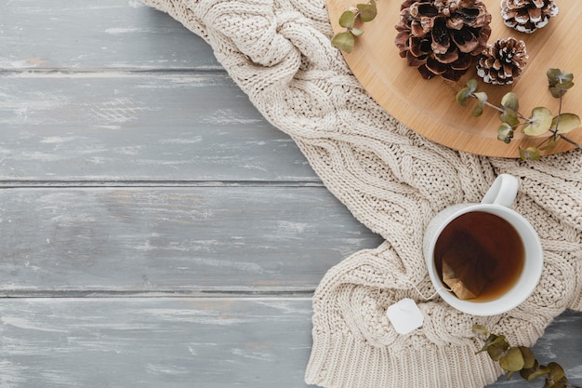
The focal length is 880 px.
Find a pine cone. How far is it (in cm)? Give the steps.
Pixel: (502, 61)
Endpoints: (480, 76), (524, 45)
Apparent size = √((524 - 480)² + (76 - 45)²) = 54 px
Real size ≈ 4.3 cm
Depth = focal length × real size / apparent size = 880 × 4.3 / 54 = 70.1 cm
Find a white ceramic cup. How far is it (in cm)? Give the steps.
Pixel: (523, 230)
Endpoints: (488, 314), (501, 174)
Apparent size = √((501 - 488)² + (314 - 174)²) = 141 px
Real size ≈ 11.0 cm
Depth = focal length × real size / apparent size = 880 × 11.0 / 141 = 68.7 cm
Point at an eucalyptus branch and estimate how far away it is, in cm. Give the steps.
Pixel: (536, 115)
Endpoints: (456, 100), (580, 122)
Apparent size = √((580 - 456)² + (122 - 100)²) = 126 px
Real size ≈ 9.7 cm
Depth = focal length × real size / apparent size = 880 × 9.7 / 126 = 67.7 cm
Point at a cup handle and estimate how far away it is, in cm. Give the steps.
Pixel: (502, 191)
Endpoints: (482, 203), (516, 178)
Apparent size = √((516 - 482)² + (203 - 178)²) = 42 px
Real size ≈ 3.3 cm
Depth = focal length × real size / apparent size = 880 × 3.3 / 42 = 69.1 cm
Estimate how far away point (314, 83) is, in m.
0.74
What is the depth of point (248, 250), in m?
0.77
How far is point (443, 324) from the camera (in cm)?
74.5
